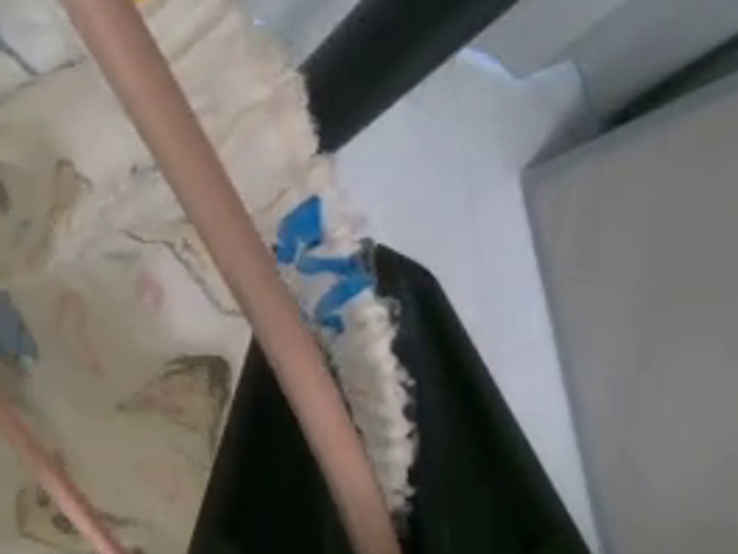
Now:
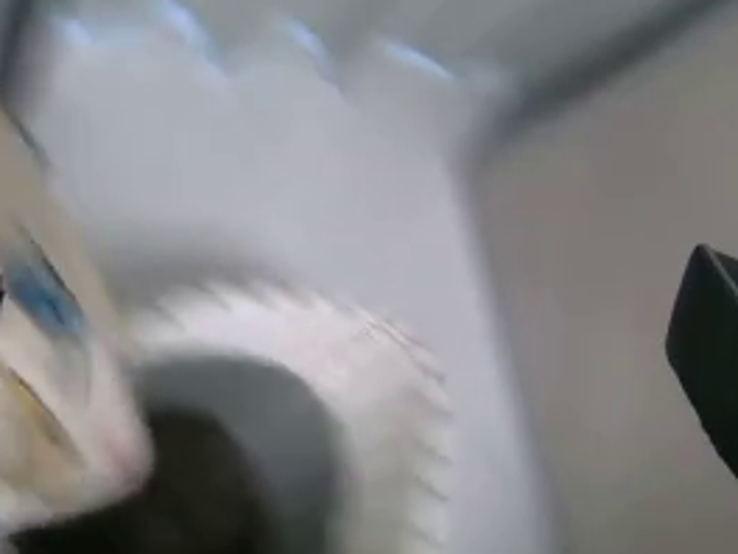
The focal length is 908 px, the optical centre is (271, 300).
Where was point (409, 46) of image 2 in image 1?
[477, 47]
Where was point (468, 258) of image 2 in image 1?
[531, 271]
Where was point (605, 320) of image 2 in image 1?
[674, 348]
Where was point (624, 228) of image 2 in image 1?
[700, 255]
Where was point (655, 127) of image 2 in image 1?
out of view
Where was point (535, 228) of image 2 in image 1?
[603, 246]
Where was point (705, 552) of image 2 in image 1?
out of view
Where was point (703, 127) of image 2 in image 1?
out of view
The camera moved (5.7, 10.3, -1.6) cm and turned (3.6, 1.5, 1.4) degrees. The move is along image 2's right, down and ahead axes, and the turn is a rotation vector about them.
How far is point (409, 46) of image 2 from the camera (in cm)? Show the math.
In image 1: (477, 47)
Lens distortion: small
Without the rotation = (477, 47) rotated by (-3.6, -1.5, -1.4) degrees = (444, 104)
Shift in y = 104 - 46 = 58 px
Pixels from centre = 104 - 300 = -196 px
Depth = (focal length × move down - pixels from centre × move ahead) / shift = (908 × 10.3 - (-196) × (-1.6)) / 58 = (9352.4 - 313.6) / 58 = 9038.8 / 58 = 155.8 cm
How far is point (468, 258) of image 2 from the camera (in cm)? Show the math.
In image 1: (531, 271)
Lens distortion: small
Without the rotation = (531, 271) rotated by (-3.6, -1.5, -1.4) degrees = (505, 322)
Shift in y = 322 - 258 = 64 px
Pixels from centre = 322 - 300 = 22 px
Depth = (focal length × move down - pixels from centre × move ahead) / shift = (908 × 10.3 - 22 × (-1.6)) / 64 = (9352.4 - (-35.2)) / 64 = 9387.6 / 64 = 146.7 cm
